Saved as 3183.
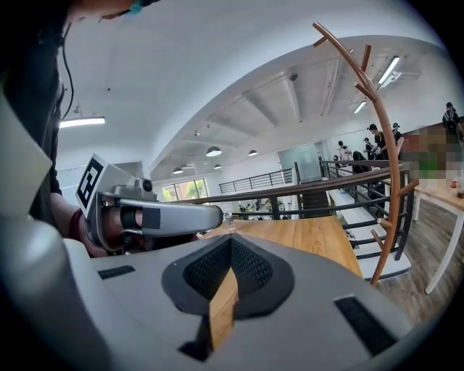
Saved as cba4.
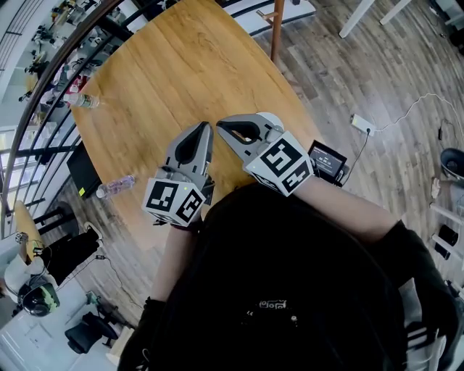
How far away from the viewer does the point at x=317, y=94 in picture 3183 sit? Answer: The camera depth at the point at x=317, y=94 in picture 3183 is 2.8 metres.
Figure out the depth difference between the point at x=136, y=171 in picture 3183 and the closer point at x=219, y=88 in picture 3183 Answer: The distance from the camera to the point at x=136, y=171 in picture 3183 exceeds that to the point at x=219, y=88 in picture 3183 by 1.9 metres.
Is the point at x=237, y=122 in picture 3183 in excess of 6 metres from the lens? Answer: No
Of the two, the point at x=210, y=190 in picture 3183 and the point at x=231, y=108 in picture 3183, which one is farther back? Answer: Out of the point at x=210, y=190 in picture 3183 and the point at x=231, y=108 in picture 3183, the one further from the camera is the point at x=210, y=190 in picture 3183.
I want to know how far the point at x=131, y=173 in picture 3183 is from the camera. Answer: Seen from the camera, the point at x=131, y=173 in picture 3183 lies at a depth of 2.8 metres.
